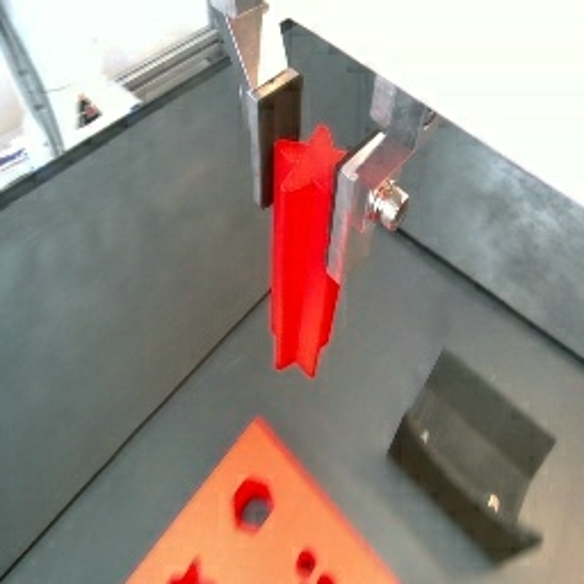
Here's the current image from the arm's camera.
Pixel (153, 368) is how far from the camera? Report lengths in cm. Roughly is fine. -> Somewhere near 40 cm.
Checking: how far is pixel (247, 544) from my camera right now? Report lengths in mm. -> About 292 mm.
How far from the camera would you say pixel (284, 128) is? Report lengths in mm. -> That's 142 mm.
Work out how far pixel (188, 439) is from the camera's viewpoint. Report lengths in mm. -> Around 387 mm.
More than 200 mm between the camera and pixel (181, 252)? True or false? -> true
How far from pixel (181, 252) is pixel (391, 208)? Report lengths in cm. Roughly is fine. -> 34 cm or so.
